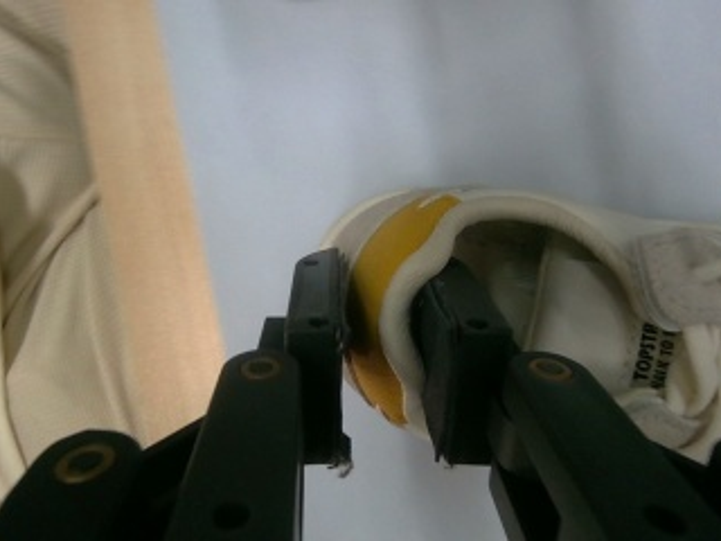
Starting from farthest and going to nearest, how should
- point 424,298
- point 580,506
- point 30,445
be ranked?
point 30,445 → point 424,298 → point 580,506

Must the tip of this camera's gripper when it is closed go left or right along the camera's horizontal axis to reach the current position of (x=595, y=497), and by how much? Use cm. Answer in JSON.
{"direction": "right", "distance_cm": 2.3}

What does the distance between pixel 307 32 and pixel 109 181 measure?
9.5 cm

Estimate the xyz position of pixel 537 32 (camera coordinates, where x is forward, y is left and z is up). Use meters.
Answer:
(0.161, -0.057, 0.077)

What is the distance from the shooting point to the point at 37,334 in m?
0.231

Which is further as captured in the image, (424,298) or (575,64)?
(575,64)

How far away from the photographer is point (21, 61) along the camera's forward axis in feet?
0.735

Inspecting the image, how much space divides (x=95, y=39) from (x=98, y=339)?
0.136 metres

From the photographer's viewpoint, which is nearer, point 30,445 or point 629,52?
point 629,52

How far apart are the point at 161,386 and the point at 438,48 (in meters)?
0.159

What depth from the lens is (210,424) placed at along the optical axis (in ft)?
0.196

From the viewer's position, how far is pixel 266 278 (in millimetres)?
164

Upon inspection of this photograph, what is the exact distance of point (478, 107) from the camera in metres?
0.162

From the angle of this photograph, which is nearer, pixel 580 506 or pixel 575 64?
pixel 580 506

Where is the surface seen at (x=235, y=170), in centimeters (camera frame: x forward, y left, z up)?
(16.2, 4.2, 3.4)

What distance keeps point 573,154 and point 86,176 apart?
0.737 ft

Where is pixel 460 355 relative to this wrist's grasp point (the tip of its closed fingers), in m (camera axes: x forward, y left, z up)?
(-0.037, -0.014, -0.006)

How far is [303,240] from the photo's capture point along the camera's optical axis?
0.163 metres

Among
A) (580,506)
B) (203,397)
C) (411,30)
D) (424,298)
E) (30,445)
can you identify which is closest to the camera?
(580,506)

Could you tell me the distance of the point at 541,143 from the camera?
0.533 ft

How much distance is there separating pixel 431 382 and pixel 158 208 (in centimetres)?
14.1

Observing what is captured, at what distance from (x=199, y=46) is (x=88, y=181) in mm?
124

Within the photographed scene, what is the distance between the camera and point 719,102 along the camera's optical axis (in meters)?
0.162

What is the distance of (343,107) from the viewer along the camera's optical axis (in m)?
0.161

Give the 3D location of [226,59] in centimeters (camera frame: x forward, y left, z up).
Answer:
(16.0, 4.5, 7.0)

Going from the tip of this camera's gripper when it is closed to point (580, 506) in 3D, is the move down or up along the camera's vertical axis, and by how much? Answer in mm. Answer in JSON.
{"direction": "down", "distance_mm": 18}

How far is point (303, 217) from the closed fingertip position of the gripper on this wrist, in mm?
59
